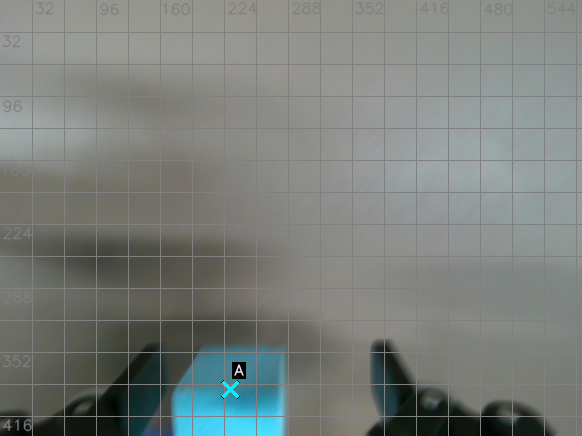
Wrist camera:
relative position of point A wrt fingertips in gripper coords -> 2cm to the left / 4cm down / 2cm forward
